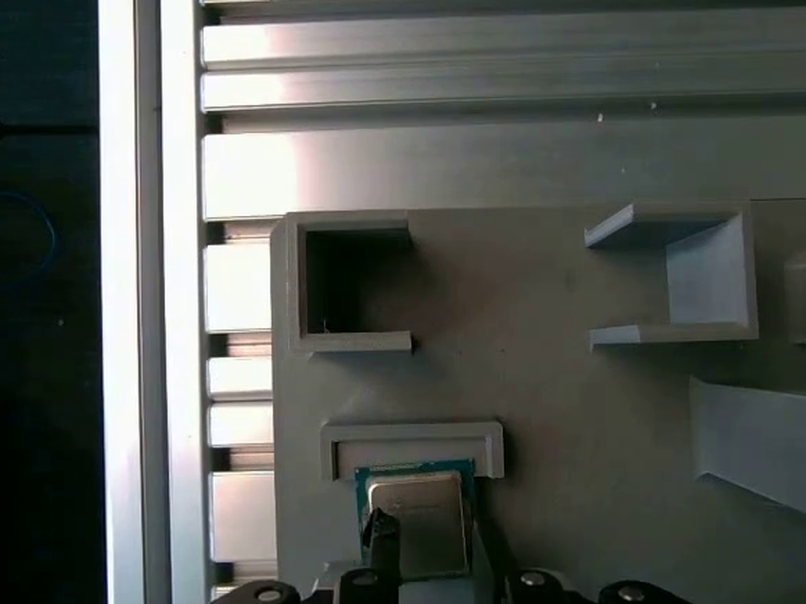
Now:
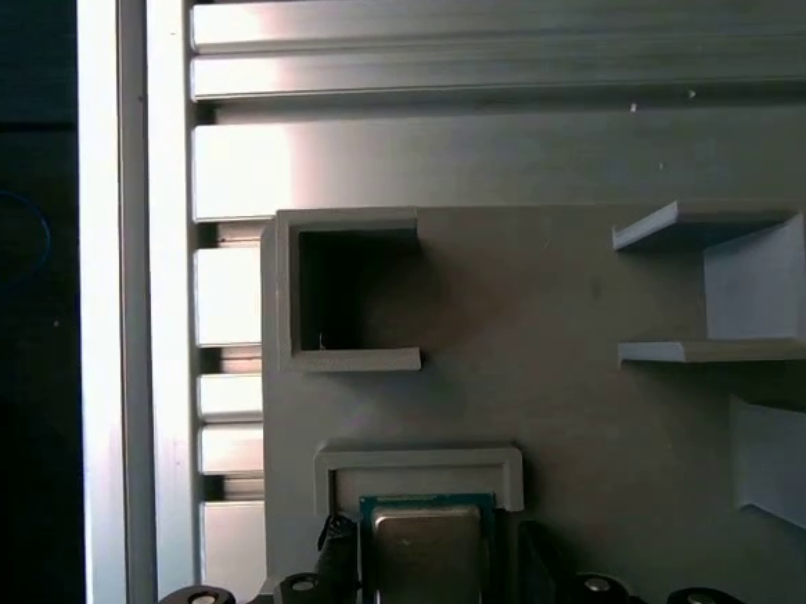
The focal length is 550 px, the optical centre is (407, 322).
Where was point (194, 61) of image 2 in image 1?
[204, 77]
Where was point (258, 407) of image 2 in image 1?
[265, 387]
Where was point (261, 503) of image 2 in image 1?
[268, 473]
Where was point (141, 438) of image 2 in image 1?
[159, 417]
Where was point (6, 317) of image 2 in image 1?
[10, 317]
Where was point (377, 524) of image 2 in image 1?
[371, 490]
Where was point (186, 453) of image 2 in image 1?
[196, 429]
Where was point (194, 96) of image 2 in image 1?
[204, 108]
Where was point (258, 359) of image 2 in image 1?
[261, 344]
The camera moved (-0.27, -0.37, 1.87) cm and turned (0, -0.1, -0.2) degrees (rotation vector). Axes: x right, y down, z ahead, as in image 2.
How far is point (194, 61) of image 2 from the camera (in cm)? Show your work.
Same point in image 1: (204, 77)
Lens distortion: small
Corrected for the turn = (204, 77) rotated by (0, 0.1, 0.2) degrees = (206, 76)
Disparity in y = 76 − 61 = 15 px
Pixels from centre = 76 − 322 = -246 px
Depth = (focal length × move down − pixels from centre × move ahead) / disparity = (550 × (-0.37) − (-246) × 1.87) / 15 = (-203.5 − (-460.02)) / 15 = 256.52 / 15 = 17.1 cm
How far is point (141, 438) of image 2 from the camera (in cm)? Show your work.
Same point in image 1: (159, 417)
Lens distortion: small
Corrected for the turn = (159, 417) rotated by (0, 0.1, 0.2) degrees = (160, 416)
Disparity in y = 416 − 438 = -22 px
Pixels from centre = 416 − 322 = 94 px
Depth = (focal length × move down − pixels from centre × move ahead) / disparity = (550 × (-0.37) − 94 × 1.87) / (-22) = (-203.5 − 175.78) / (-22) = -379.28 / (-22) = 17.2 cm
